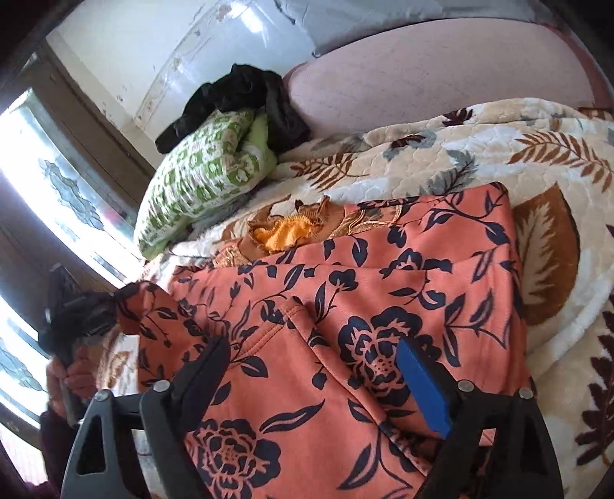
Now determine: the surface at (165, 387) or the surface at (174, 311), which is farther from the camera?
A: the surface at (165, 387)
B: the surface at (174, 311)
B

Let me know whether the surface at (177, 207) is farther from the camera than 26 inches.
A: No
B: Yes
A

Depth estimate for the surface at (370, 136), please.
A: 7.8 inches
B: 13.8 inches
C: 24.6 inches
B

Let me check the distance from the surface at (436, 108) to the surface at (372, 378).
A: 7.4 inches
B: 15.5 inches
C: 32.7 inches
B

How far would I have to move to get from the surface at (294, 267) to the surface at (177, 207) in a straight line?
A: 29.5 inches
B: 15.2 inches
B

